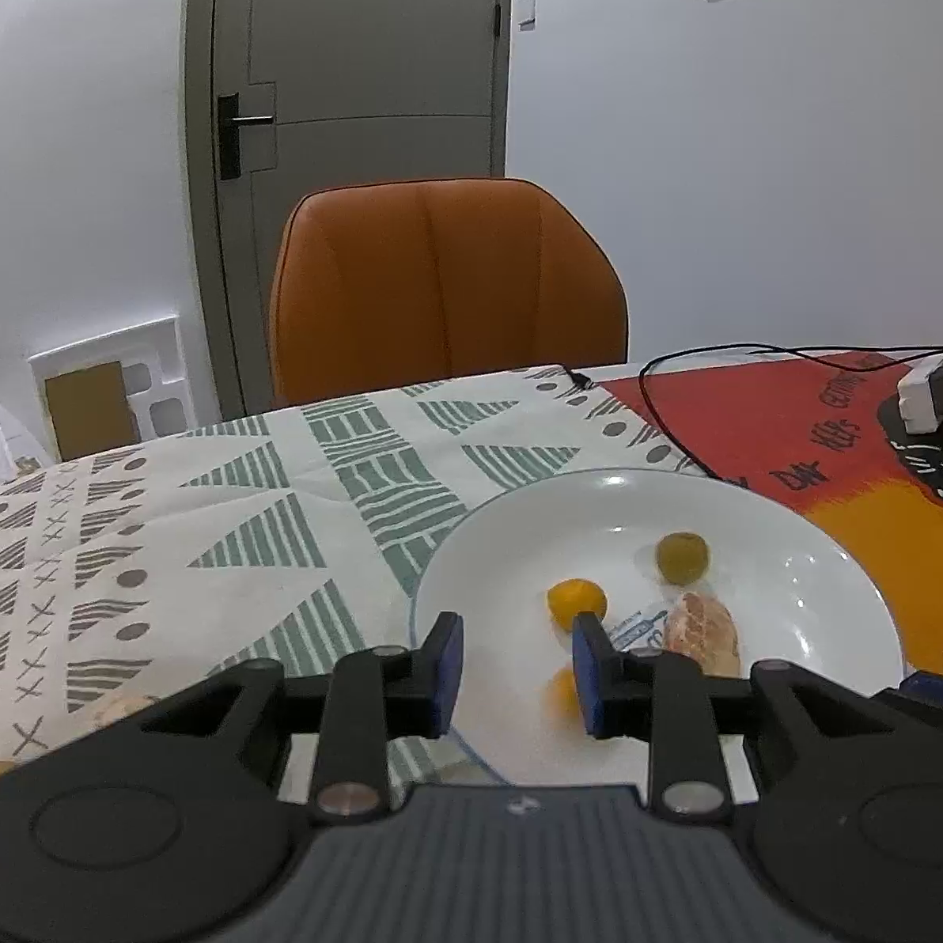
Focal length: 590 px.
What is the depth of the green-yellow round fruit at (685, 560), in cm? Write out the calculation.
Real span ~ 2.7 cm
Edge pixels: (655, 560), (710, 560)
Apparent span = 710 - 655 = 55 px
Depth = focal length * real span / apparent span = 590 * 2.7 / 55 = 29.0 cm
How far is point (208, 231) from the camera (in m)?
1.26
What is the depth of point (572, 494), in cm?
29.7
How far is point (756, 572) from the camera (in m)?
0.27
